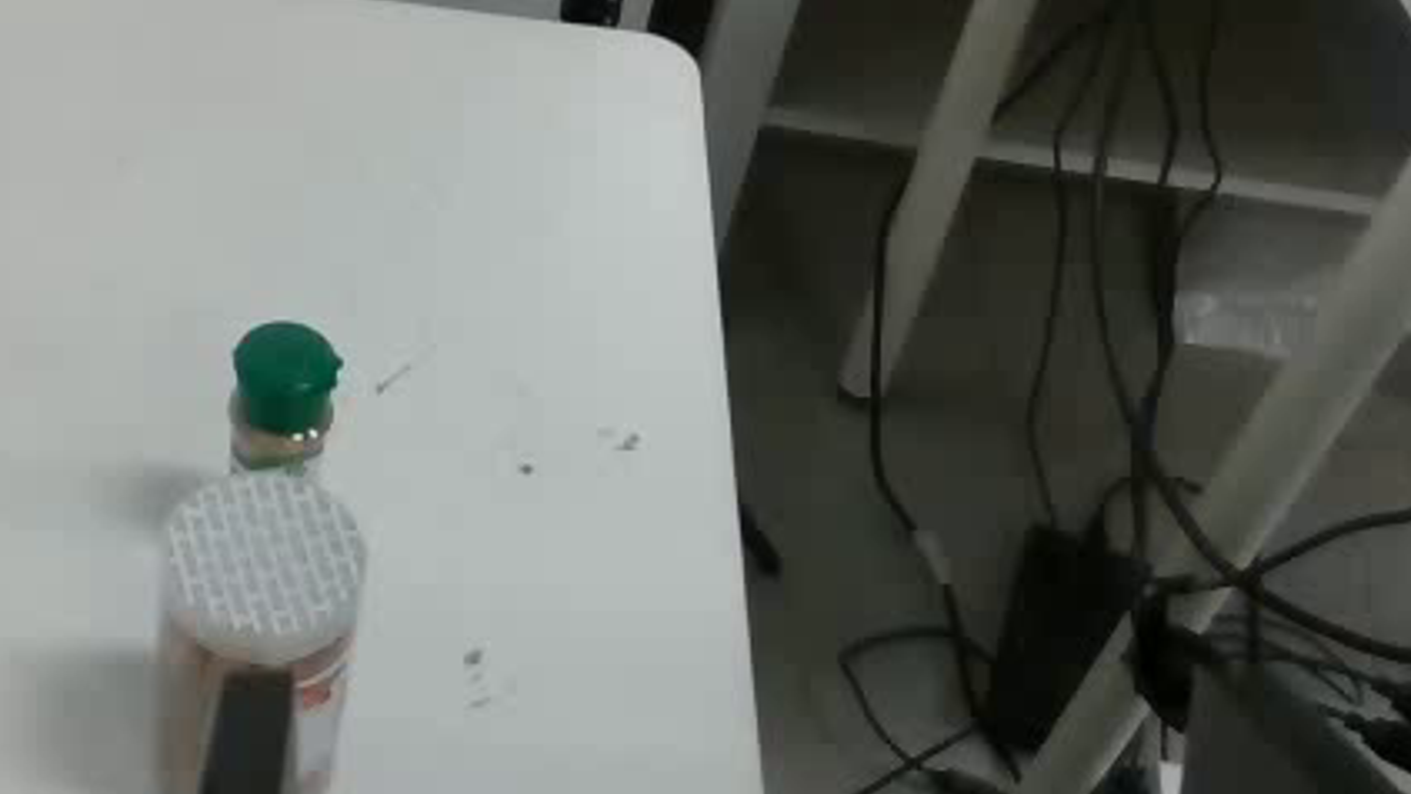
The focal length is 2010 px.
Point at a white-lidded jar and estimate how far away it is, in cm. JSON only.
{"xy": [265, 552], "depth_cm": 61.9}
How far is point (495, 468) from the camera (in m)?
0.814
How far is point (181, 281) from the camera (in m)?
0.860
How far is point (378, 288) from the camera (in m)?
0.872
